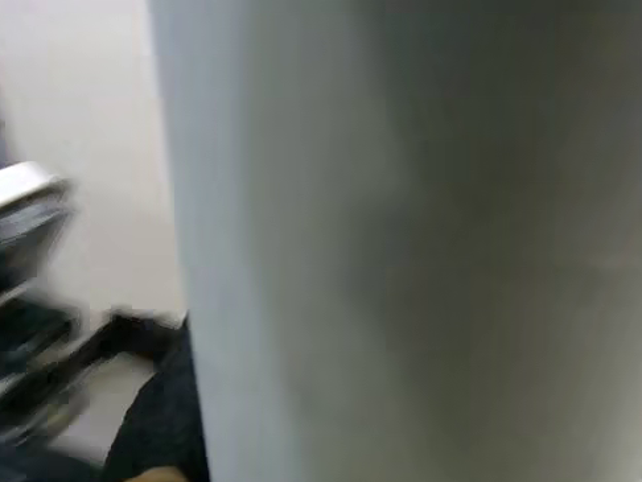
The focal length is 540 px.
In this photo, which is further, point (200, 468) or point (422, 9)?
point (200, 468)

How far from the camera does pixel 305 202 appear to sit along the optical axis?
0.055 meters

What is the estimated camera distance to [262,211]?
0.058m

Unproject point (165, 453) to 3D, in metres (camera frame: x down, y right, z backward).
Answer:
(0.027, -0.020, -0.067)

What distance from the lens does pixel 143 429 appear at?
68 millimetres

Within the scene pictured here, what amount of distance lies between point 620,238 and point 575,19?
1.9cm

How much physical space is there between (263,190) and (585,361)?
0.119 feet

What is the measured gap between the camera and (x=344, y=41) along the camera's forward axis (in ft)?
0.154

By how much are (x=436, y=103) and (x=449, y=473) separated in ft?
0.133

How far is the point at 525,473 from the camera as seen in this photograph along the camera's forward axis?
0.061 metres

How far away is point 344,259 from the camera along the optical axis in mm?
56

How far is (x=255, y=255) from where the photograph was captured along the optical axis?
0.060 metres

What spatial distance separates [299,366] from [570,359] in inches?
1.08

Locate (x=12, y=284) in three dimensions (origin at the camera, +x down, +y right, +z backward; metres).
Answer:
(0.014, -0.100, -0.172)

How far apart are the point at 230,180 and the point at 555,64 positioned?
33 millimetres

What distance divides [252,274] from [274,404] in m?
0.015

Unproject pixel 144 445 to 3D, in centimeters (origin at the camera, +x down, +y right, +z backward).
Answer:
(2.6, -2.2, -6.8)

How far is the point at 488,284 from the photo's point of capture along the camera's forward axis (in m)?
0.051

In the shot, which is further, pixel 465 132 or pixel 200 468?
pixel 200 468

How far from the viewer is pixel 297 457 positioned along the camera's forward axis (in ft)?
0.202
